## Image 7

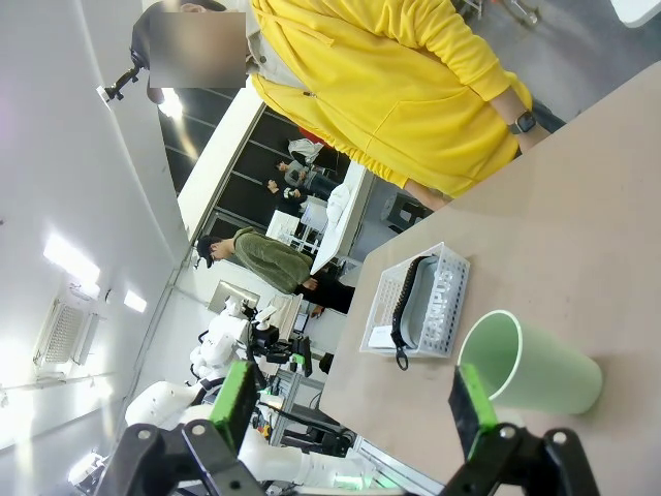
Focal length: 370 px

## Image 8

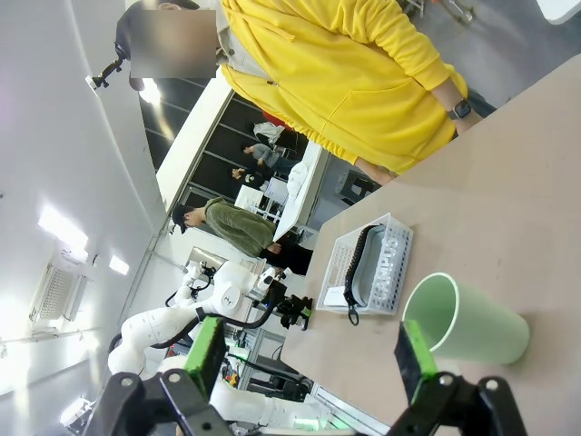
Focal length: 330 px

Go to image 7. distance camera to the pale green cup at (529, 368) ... 0.3 m.
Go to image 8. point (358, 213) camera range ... 1.1 m.
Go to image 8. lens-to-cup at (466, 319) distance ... 0.3 m.
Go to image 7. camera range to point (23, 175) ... 1.5 m.
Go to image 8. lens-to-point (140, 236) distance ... 4.6 m.
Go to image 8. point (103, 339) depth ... 4.1 m.
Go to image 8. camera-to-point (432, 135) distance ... 0.8 m.
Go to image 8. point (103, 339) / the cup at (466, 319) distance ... 5.1 m.
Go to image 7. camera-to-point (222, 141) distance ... 5.8 m.
